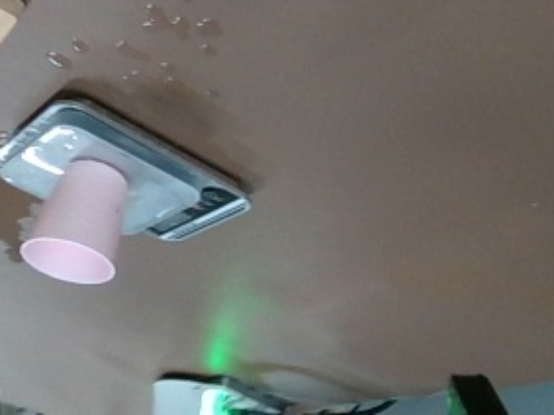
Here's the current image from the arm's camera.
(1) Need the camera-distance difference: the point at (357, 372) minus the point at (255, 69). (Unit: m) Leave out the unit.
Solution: 0.620
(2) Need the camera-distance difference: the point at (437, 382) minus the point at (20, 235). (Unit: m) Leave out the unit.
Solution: 0.243
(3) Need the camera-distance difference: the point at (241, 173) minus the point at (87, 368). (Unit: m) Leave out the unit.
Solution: -0.721
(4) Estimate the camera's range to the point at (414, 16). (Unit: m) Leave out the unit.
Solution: 0.484
